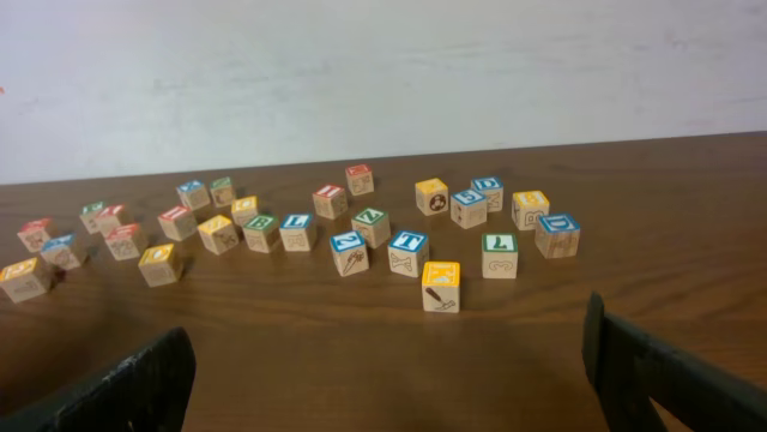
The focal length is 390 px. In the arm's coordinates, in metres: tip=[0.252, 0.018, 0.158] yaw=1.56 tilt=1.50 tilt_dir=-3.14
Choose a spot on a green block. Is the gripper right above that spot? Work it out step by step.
Green block: pixel (261, 221)
Going straight down, the gripper lands: below the picture
Error right in the picture ~ -0.148 m
Error up in the picture ~ 0.304 m
Picture right, in the arm's axes = (cos(yaw), sin(yaw)) = (cos(1.56), sin(1.56)) = (0.011, 1.000)
Picture up, in the arm's axes = (-sin(yaw), cos(yaw)) = (-1.000, 0.011)
Move = error right * picture right + error up * picture up = -0.148 * (0.011, 1.000) + 0.304 * (-1.000, 0.011) = (-0.306, -0.145) m
Goal = tip + move = (0.252, 0.018) + (-0.306, -0.145) = (-0.054, -0.127) m
Length of the move = sqrt((-0.306)**2 + (-0.145)**2) = 0.339 m
Lined up (within 0.02 m)? 0.339 >= 0.02, so no
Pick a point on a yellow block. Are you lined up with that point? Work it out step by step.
Yellow block: pixel (440, 271)
Going straight down, the gripper lands: below the picture
Error right in the picture ~ 0.034 m
Error up in the picture ~ 0.194 m
Picture right, in the arm's axes = (cos(yaw), sin(yaw)) = (cos(1.56), sin(1.56)) = (0.011, 1.000)
Picture up, in the arm's axes = (-sin(yaw), cos(yaw)) = (-1.000, 0.011)
Move = error right * picture right + error up * picture up = 0.034 * (0.011, 1.000) + 0.194 * (-1.000, 0.011) = (-0.194, 0.036) m
Goal = tip + move = (0.252, 0.018) + (-0.194, 0.036) = (0.058, 0.054) m
Length of the move = sqrt((-0.194)**2 + 0.036**2) = 0.197 m
Lined up (within 0.02 m)? 0.197 >= 0.02, so no
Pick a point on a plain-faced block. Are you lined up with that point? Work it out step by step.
Plain-faced block: pixel (557, 229)
Going straight down, the gripper lands: below the picture
Error right in the picture ~ 0.147 m
Error up in the picture ~ 0.240 m
Picture right, in the arm's axes = (cos(yaw), sin(yaw)) = (cos(1.56), sin(1.56)) = (0.011, 1.000)
Picture up, in the arm's axes = (-sin(yaw), cos(yaw)) = (-1.000, 0.011)
Move = error right * picture right + error up * picture up = 0.147 * (0.011, 1.000) + 0.240 * (-1.000, 0.011) = (-0.238, 0.150) m
Goal = tip + move = (0.252, 0.018) + (-0.238, 0.150) = (0.014, 0.168) m
Length of the move = sqrt((-0.238)**2 + 0.150**2) = 0.281 m
Lined up (within 0.02 m)? 0.281 >= 0.02, so no
